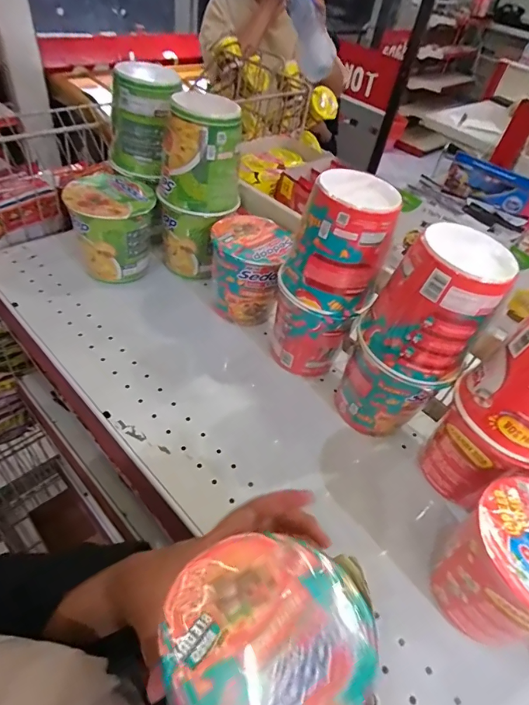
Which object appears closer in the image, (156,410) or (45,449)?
(156,410)

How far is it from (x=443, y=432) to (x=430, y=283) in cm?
15.3

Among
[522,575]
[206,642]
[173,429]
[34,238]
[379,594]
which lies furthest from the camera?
[34,238]

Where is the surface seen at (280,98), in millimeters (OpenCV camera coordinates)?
(34, -534, 866)

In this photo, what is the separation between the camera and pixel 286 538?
0.857ft

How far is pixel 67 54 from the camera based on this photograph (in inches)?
81.24

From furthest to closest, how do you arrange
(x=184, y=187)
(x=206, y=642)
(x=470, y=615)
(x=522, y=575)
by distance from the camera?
(x=184, y=187) → (x=470, y=615) → (x=522, y=575) → (x=206, y=642)

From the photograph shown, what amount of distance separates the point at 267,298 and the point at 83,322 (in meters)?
0.228

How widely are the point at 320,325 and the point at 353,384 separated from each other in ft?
0.241

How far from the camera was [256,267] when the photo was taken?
473mm

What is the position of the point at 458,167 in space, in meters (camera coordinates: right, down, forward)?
(0.642, -0.614, 1.363)

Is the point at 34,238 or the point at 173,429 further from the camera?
the point at 34,238

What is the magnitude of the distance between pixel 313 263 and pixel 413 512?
265mm

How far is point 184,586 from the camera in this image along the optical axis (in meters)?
0.226

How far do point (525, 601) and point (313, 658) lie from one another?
161 mm

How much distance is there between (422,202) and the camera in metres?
0.614

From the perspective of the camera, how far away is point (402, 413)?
1.390 feet

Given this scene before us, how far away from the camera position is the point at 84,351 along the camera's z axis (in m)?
0.472

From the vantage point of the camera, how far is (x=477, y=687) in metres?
0.315

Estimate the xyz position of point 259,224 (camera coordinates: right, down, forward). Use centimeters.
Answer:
(-0.6, -16.3, 52.6)

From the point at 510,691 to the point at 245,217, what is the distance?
20.81 inches

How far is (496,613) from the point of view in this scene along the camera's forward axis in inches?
11.46
